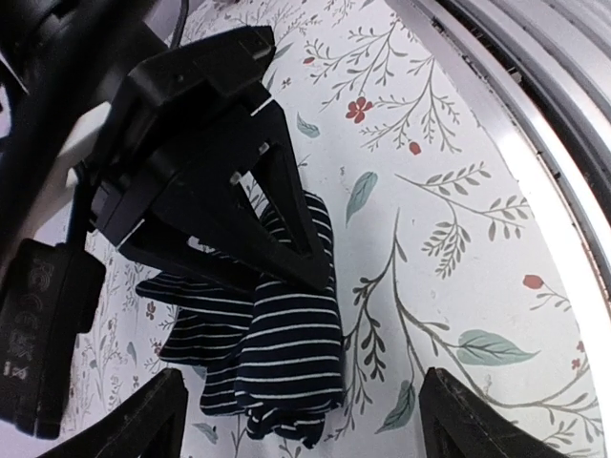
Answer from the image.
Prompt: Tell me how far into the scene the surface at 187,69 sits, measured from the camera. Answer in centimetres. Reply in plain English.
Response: The depth at the surface at 187,69 is 7.5 centimeters.

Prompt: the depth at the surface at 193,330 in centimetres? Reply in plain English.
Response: Judging by eye, the surface at 193,330 is 16.3 centimeters from the camera.

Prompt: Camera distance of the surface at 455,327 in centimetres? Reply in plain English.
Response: The depth of the surface at 455,327 is 12.0 centimeters.

